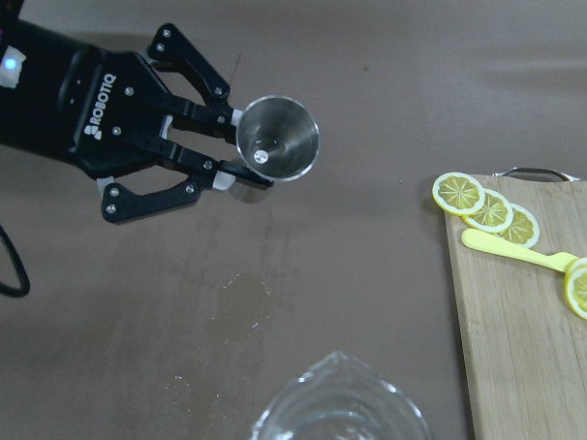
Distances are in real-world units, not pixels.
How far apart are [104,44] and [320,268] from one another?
43.4 cm

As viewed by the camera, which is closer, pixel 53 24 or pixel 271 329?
pixel 271 329

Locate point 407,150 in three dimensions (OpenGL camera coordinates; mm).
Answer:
(144, 88, -565)

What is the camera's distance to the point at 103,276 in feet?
1.530

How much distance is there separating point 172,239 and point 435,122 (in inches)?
14.42

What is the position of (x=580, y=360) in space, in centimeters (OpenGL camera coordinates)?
(28.4, -13.9, -44.1)

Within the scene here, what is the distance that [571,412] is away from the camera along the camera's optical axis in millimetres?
418

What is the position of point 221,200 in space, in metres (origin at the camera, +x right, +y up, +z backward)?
(-0.083, 0.023, -0.517)

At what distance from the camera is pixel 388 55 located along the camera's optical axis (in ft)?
2.102

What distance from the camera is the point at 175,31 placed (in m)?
0.283

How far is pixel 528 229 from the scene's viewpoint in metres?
0.499

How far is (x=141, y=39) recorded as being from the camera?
0.625 metres

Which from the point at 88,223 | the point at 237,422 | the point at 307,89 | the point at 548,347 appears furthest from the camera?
the point at 307,89

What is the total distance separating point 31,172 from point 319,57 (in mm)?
397

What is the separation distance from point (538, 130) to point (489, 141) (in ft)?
0.245

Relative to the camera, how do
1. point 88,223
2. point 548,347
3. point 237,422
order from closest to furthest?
point 237,422, point 548,347, point 88,223

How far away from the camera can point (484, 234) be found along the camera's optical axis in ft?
1.595

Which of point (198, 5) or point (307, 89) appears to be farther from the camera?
point (198, 5)

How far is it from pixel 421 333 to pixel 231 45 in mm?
457

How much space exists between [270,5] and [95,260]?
451 millimetres

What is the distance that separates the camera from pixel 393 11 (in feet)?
2.248

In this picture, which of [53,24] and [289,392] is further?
[53,24]

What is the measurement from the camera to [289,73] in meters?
0.613
